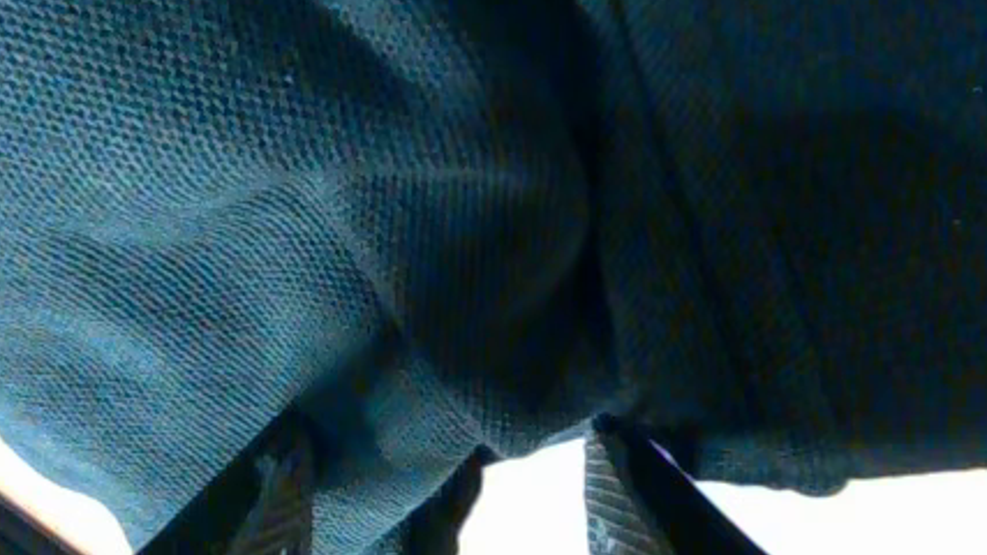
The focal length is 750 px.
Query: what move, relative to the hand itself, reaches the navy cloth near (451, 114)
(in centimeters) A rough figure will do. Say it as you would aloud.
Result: Zero centimetres to the right, then five centimetres up, then zero centimetres forward
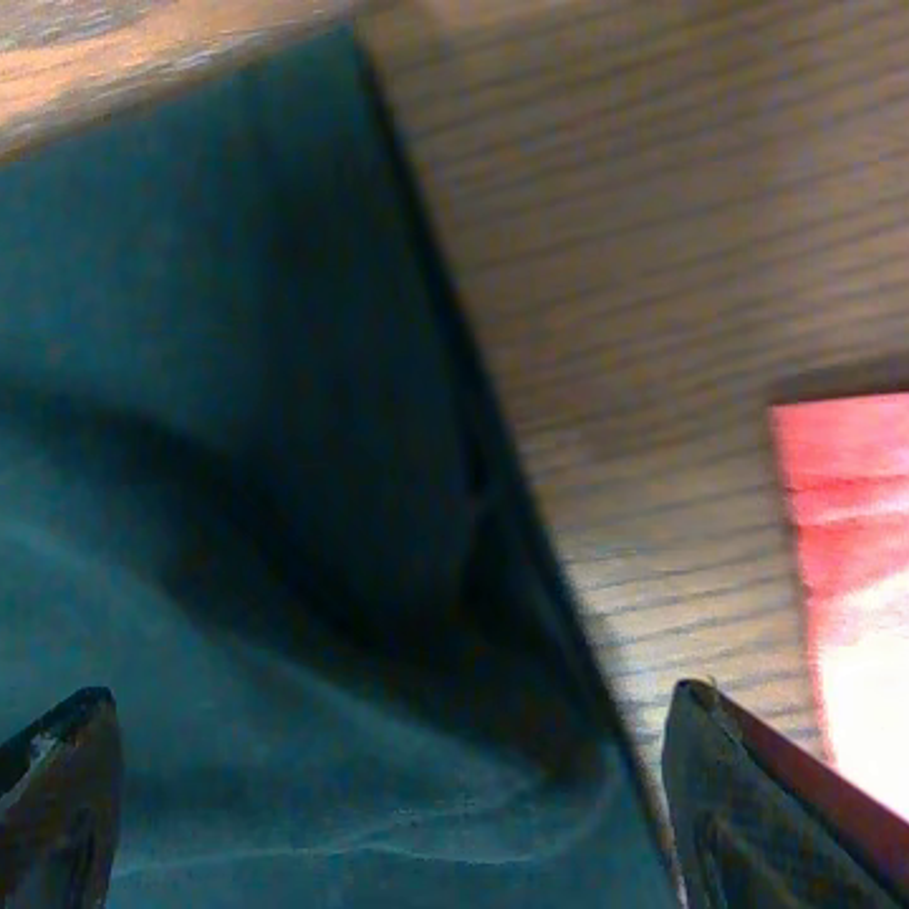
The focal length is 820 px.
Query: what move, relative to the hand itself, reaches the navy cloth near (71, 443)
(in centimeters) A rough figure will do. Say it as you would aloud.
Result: Five centimetres to the left, then one centimetre up, then five centimetres forward
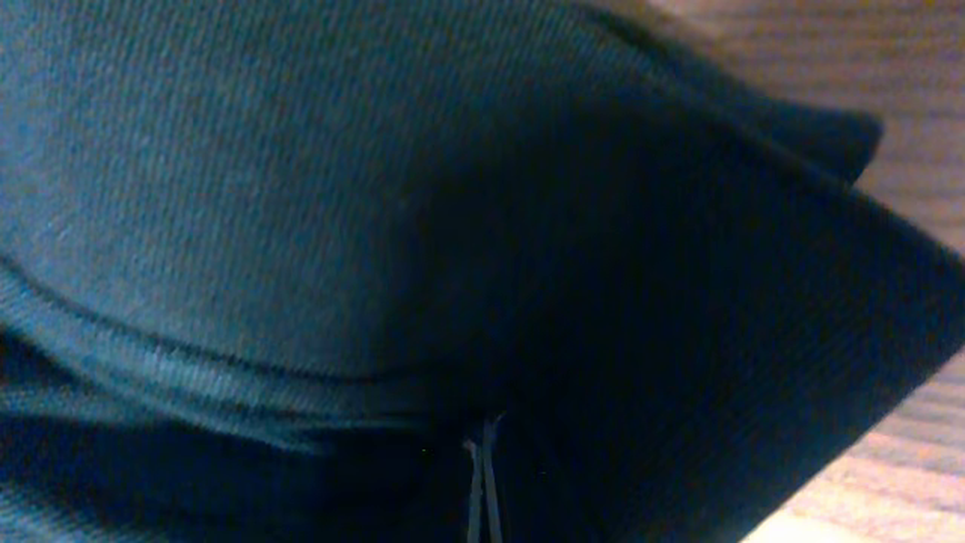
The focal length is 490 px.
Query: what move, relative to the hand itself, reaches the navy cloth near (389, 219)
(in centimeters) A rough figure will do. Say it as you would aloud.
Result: Two centimetres to the left, then four centimetres up, then two centimetres forward
